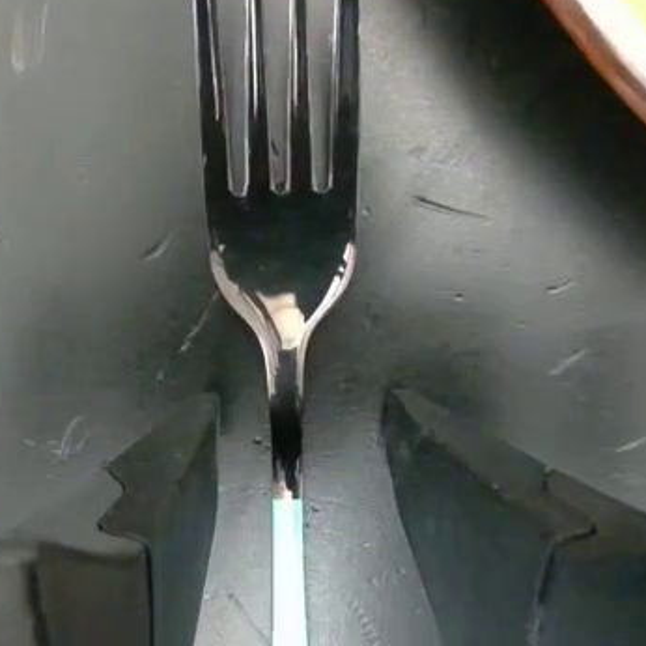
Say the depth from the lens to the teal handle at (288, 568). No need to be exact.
11 cm.

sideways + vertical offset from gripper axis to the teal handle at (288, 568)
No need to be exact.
Left by 0 cm; down by 3 cm.

